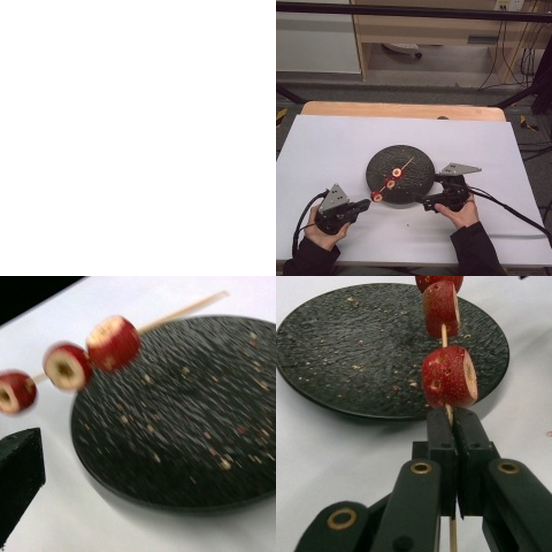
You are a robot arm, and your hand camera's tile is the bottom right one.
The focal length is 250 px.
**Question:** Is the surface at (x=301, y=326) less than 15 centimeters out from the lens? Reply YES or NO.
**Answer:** NO.

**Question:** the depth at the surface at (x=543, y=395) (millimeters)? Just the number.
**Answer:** 223

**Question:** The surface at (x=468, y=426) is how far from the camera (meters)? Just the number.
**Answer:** 0.089

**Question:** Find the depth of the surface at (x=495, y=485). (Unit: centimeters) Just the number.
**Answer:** 6.5

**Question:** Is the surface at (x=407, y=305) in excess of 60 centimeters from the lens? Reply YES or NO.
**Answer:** NO.

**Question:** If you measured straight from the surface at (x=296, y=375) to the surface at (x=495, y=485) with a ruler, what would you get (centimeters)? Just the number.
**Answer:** 17.2

